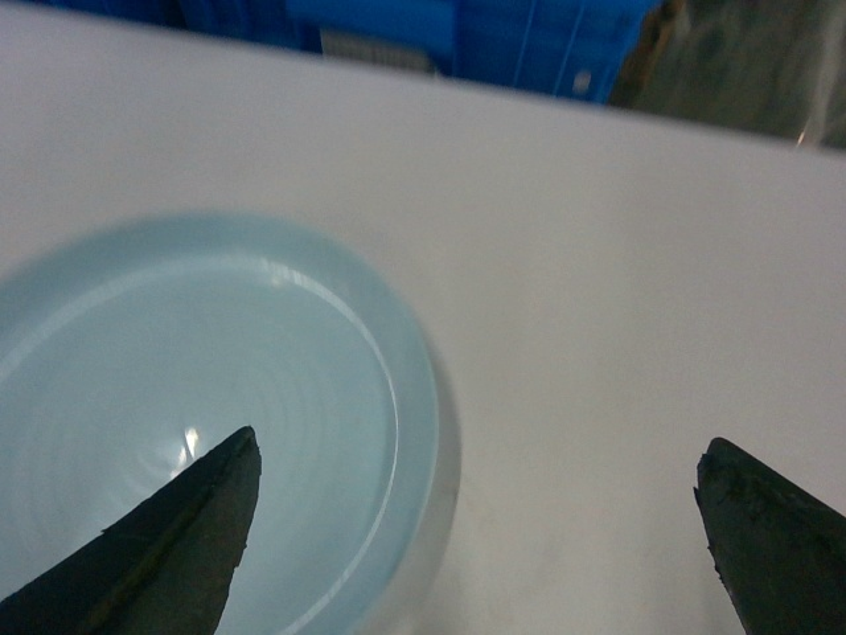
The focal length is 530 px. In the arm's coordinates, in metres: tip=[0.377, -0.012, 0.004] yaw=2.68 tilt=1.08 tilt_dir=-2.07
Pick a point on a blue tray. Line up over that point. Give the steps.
Blue tray: at (200, 412)
Going straight down, the gripper lands at: (438, 537)
Error right in the image ~ -0.088 m
Error up in the image ~ 0.041 m
Image right, in the arm's axes = (cos(yaw), sin(yaw)) = (cos(2.68), sin(2.68)) = (-0.895, 0.445)
Image up, in the arm's axes = (-sin(yaw), cos(yaw)) = (-0.445, -0.895)
Move = error right * image right + error up * image up = -0.088 * (-0.895, 0.445) + 0.041 * (-0.445, -0.895) = (0.061, -0.076) m
Goal = tip + move = (0.377, -0.012) + (0.061, -0.076) = (0.438, -0.088) m
Length of the move = sqrt(0.061**2 + (-0.076)**2) = 0.097 m
Lined up to begin with (within 0.02 m)? 0.097 >= 0.02, so no
